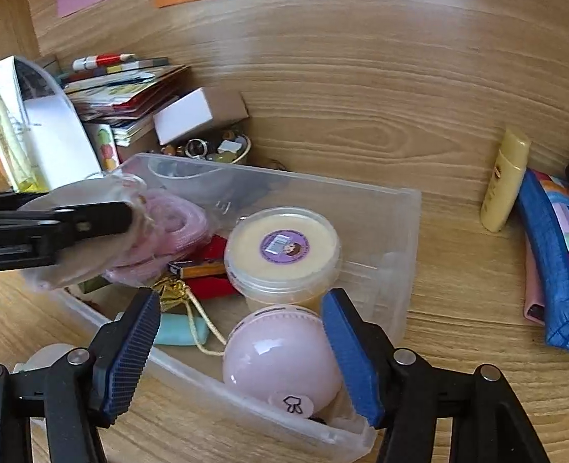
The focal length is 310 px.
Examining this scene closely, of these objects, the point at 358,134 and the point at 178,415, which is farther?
the point at 358,134

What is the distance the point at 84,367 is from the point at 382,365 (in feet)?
0.255

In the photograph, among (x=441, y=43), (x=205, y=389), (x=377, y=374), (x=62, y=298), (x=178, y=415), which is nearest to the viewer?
(x=377, y=374)

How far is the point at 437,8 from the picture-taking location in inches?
7.95

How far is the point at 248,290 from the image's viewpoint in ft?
0.535

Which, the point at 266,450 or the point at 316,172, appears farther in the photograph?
the point at 316,172

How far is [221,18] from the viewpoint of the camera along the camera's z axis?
26.5cm

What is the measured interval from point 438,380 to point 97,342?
0.096 metres

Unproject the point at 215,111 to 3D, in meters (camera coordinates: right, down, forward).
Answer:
(-0.062, -0.112, 0.272)

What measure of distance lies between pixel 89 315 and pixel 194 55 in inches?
11.56

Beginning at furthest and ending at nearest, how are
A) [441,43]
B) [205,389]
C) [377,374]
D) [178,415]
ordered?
[441,43] > [178,415] > [205,389] > [377,374]

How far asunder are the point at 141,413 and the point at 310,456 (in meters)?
0.109

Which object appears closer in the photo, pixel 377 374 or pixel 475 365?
pixel 377 374

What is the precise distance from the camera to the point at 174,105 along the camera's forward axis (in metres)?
0.272

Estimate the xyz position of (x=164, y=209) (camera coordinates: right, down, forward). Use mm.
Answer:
(-99, -18, 246)

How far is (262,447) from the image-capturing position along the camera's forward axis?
15.1 cm

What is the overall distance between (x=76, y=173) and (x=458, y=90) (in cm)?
41.8

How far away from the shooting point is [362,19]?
0.764 ft

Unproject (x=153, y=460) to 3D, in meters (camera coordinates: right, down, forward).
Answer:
(-0.072, 0.140, 0.139)

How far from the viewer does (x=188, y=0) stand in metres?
0.256

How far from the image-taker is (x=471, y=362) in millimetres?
180

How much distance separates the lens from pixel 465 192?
0.307 metres

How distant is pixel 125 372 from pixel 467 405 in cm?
9.3
